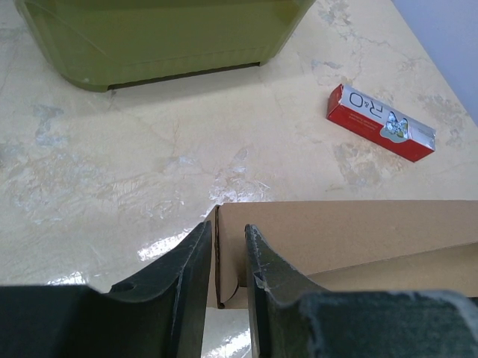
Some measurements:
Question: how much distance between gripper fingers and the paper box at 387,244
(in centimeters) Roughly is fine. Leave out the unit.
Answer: 10

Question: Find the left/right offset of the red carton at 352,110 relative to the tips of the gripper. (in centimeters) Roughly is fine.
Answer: right 18

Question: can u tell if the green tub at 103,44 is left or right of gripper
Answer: left

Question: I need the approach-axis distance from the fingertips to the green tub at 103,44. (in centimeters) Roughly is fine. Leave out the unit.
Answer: 22

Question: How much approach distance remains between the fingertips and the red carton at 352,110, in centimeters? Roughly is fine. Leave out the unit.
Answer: 30

